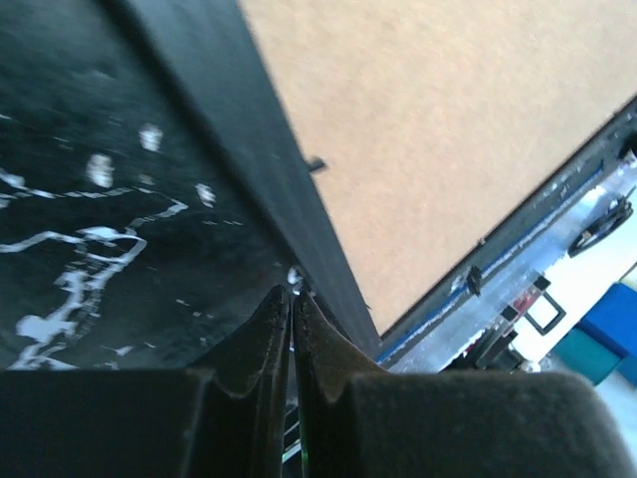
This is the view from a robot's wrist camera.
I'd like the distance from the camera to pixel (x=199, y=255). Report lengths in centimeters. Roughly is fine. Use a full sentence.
Seen from the camera, pixel (x=199, y=255) lies at a depth of 12 centimeters.

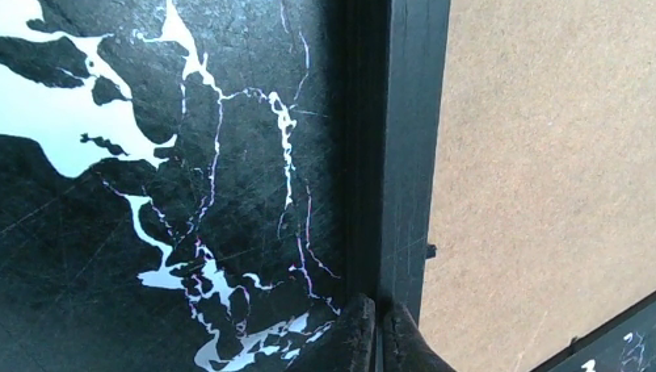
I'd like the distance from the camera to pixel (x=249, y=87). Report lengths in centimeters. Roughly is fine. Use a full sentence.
Seen from the camera, pixel (x=249, y=87) lies at a depth of 11 centimeters.

